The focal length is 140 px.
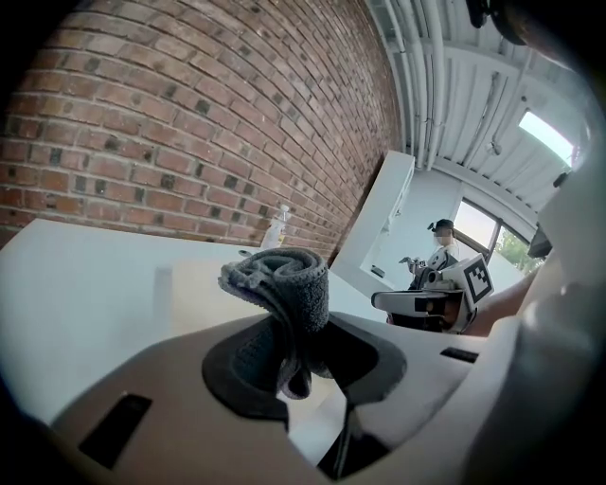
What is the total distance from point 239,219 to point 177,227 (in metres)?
0.229

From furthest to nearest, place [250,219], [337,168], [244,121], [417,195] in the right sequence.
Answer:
[417,195], [337,168], [250,219], [244,121]

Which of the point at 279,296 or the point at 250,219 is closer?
the point at 279,296

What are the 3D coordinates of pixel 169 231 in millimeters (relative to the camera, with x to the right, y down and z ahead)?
(-425, -38, 365)

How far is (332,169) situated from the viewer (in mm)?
802

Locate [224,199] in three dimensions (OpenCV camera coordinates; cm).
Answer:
(-27.0, -15.7, 46.3)

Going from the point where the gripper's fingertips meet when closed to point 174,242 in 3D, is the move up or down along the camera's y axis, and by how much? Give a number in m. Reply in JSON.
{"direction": "up", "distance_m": 0.055}

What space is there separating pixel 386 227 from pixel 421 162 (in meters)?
1.400

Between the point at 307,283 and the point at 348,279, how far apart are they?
52.02 inches

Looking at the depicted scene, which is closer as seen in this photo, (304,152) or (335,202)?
(304,152)

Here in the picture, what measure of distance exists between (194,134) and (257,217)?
1.261 feet

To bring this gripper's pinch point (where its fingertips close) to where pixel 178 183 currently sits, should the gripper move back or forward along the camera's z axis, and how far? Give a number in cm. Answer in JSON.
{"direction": "forward", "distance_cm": 21.8}

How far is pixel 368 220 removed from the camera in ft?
4.000

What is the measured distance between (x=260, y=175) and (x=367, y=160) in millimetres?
1017

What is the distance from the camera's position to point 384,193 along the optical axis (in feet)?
3.778

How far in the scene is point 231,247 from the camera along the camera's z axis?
1.731ft

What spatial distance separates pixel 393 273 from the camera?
1949mm

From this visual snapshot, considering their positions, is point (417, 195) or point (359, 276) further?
point (417, 195)

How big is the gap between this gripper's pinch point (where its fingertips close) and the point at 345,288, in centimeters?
61.3

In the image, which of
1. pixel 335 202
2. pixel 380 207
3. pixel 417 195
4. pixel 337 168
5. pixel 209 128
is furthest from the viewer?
pixel 417 195

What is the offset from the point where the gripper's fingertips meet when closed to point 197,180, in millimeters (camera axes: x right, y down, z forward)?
(-328, -249, 256)

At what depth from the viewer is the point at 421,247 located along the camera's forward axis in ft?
5.903

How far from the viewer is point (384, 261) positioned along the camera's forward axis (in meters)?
2.043

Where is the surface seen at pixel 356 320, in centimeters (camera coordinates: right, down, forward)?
(3.3, 4.6, 7.6)

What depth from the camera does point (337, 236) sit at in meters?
1.319

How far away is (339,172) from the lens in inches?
34.04

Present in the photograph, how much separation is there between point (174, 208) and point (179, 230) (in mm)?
77
